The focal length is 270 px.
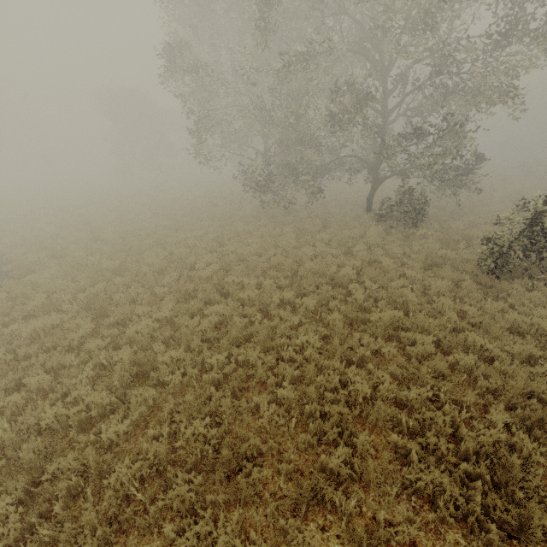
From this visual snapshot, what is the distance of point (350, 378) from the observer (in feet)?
18.5

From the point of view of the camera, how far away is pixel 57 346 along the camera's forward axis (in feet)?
23.7

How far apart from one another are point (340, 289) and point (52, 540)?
326 inches

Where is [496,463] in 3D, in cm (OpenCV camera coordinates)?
(328, 280, 403)

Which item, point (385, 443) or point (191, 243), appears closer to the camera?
point (385, 443)

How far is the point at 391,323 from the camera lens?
764 cm

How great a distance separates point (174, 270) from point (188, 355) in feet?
17.1

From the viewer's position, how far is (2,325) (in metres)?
8.45

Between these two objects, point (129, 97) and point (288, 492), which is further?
point (129, 97)

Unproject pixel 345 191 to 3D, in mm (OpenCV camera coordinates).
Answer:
(7134, -8062, 27016)

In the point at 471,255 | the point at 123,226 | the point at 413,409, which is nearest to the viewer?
the point at 413,409

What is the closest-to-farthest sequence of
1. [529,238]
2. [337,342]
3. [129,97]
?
[337,342]
[529,238]
[129,97]

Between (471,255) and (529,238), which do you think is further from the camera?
(471,255)

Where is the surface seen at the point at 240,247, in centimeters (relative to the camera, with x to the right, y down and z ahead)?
(-154, -122, 1280)

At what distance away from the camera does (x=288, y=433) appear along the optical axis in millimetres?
5020

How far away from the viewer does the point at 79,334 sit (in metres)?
7.43

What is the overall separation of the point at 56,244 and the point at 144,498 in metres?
15.8

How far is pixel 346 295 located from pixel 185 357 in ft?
18.8

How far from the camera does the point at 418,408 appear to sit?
536cm

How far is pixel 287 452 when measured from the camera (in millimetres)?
4809

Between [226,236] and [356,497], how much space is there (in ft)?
44.2
